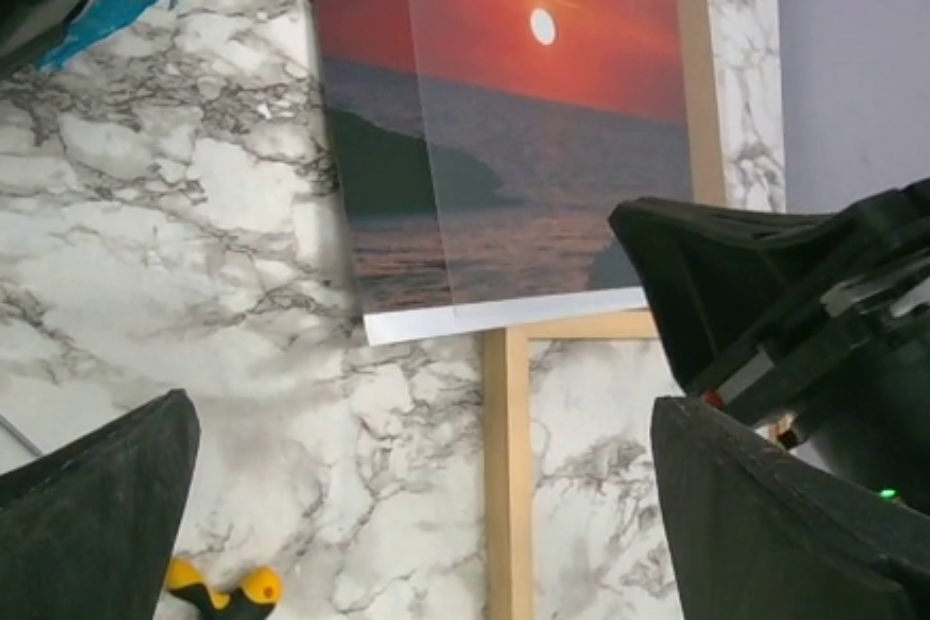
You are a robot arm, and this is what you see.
Compared with the fingertips, the clamped screwdriver at pixel (230, 616) sits off to the side by 10 centimetres left.
The z-distance from the camera to the clamped screwdriver at pixel (230, 616) is 36 centimetres.
